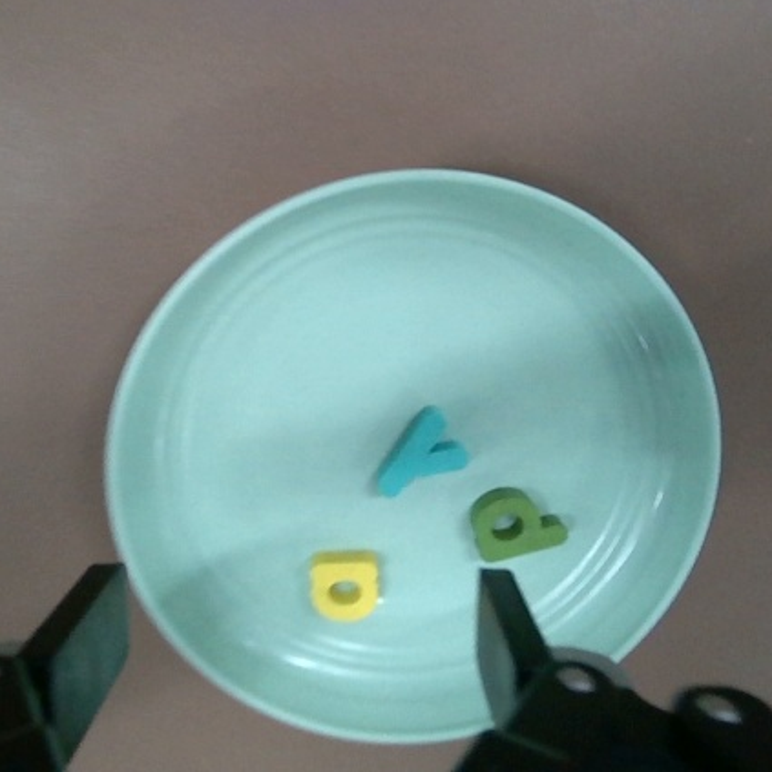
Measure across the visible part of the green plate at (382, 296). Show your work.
Actual size ≈ 19.6 cm
Edges: (138, 591), (683, 310)
Size in the image = √((683 - 138)² + (591 - 310)²) = 613 px
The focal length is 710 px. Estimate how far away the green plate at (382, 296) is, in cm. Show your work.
Distance = focal length · actual size / size in the image = 710 · 19.6 / 613 = 22.7 cm
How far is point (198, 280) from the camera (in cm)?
21.1
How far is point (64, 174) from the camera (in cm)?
22.7
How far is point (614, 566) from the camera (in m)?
0.255
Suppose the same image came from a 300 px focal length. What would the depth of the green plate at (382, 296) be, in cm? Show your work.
Distance = focal length · actual size / size in the image = 300 · 19.6 / 613 = 9.6 cm
